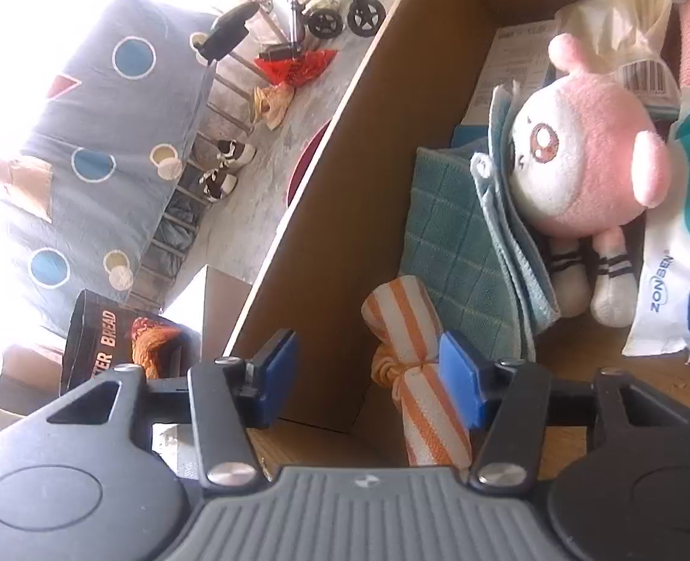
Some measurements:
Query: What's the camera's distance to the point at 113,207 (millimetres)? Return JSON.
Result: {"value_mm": 2021}
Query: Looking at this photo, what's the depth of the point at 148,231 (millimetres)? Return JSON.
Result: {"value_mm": 2154}
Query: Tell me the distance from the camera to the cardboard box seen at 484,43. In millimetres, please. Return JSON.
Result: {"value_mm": 339}
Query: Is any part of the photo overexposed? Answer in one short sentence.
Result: Yes, the upper left corner is washed out by bright light.
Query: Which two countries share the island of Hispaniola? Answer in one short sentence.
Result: Haiti and the Dominican Republic share Hispaniola.
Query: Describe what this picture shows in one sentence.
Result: A gripper reaches into a cardboard box holding a plush toy, folded and rolled cloths and some packages, with a bed and shoes visible outside the box.
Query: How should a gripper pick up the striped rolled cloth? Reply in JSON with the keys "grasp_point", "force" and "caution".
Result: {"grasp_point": "around the tied middle", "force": "gentle but firm", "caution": "avoid snagging the towel beside it"}
